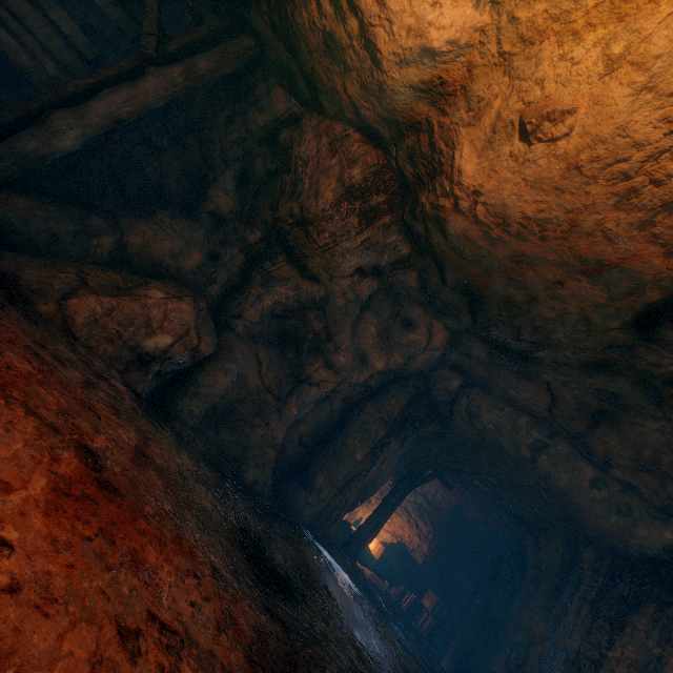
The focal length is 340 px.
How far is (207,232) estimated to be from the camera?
20.1 ft

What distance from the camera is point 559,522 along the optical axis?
8.42 m

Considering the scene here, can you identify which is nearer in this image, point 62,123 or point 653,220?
point 653,220

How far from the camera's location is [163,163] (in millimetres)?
6266

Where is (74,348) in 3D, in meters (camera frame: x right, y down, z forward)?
(-2.57, 0.12, 3.29)

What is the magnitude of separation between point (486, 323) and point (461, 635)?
10510mm

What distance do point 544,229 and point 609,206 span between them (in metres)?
0.61

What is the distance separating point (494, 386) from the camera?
308 inches

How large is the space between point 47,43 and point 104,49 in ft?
7.35

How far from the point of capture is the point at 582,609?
22.7ft

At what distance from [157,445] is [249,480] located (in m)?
3.09

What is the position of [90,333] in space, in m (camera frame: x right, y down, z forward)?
(-2.63, -0.03, 3.61)

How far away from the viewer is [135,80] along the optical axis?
4.45 m

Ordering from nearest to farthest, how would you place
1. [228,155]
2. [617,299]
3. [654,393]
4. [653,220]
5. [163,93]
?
[653,220]
[617,299]
[163,93]
[654,393]
[228,155]

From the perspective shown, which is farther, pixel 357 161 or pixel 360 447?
pixel 360 447

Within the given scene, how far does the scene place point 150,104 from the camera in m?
4.59

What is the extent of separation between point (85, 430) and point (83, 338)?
6.14 ft

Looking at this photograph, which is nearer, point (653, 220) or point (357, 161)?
point (653, 220)

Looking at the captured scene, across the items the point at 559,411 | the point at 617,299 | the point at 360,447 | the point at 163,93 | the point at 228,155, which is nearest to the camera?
the point at 617,299

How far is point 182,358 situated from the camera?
447 cm

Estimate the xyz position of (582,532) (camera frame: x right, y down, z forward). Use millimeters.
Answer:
(5644, 4508, 7734)

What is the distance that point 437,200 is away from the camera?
4.60 meters

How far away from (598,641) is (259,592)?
7.03 m
